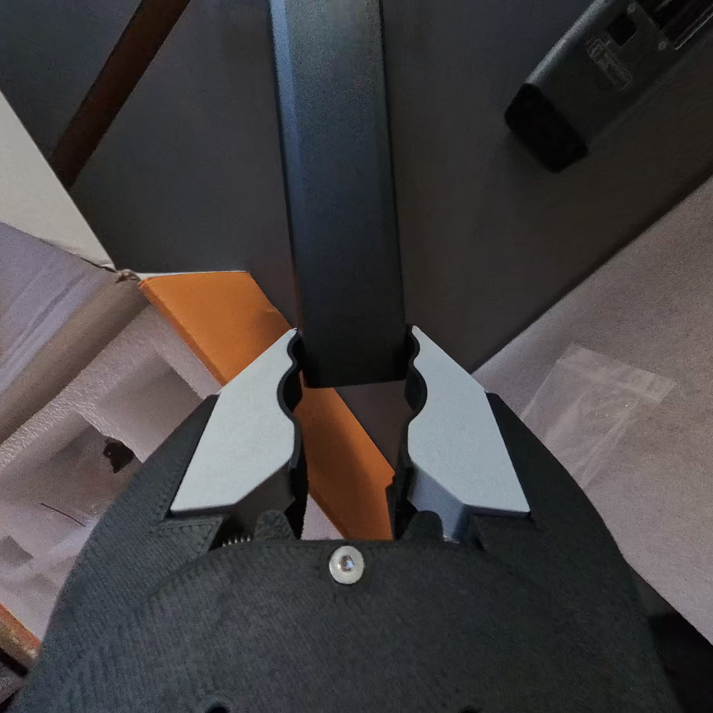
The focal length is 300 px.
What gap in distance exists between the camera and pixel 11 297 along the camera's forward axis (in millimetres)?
138

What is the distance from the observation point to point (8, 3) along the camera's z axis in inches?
6.84

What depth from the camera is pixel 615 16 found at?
10.2 cm

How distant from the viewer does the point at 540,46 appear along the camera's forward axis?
137 mm

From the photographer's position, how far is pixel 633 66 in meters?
0.105

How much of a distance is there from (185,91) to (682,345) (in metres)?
0.310

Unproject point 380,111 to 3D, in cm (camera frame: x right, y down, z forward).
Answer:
(0.9, -9.1, 11.1)

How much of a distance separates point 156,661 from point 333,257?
11.0 centimetres

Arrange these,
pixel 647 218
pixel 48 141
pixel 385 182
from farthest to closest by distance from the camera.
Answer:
pixel 48 141 > pixel 647 218 > pixel 385 182

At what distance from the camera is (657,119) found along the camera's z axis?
136 millimetres

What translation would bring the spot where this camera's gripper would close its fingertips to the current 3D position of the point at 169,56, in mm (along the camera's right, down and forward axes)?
(-104, -153, 14)

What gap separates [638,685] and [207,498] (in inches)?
2.99

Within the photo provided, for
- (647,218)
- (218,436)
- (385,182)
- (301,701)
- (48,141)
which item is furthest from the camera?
(48,141)

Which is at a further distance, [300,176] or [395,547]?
[300,176]

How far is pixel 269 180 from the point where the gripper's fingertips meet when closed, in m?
0.107

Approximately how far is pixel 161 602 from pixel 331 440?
12.4 cm

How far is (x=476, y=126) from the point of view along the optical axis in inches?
5.94

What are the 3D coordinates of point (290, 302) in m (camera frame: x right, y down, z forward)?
(-0.044, -0.036, 0.199)

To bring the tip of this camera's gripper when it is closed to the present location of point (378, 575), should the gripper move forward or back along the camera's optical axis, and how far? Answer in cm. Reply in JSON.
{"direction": "back", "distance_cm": 10.4}

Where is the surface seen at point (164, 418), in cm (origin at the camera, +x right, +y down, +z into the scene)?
(-11.5, 3.7, 17.9)

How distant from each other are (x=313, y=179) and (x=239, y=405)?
0.286 feet

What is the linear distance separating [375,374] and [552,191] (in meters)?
0.135

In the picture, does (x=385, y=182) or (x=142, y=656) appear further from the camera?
(x=385, y=182)

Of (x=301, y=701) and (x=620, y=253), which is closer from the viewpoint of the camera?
(x=301, y=701)

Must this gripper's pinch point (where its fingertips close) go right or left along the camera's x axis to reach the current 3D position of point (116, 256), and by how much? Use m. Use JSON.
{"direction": "left", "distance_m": 0.171}

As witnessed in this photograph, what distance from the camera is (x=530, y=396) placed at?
18.7cm

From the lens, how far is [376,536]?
0.515 feet
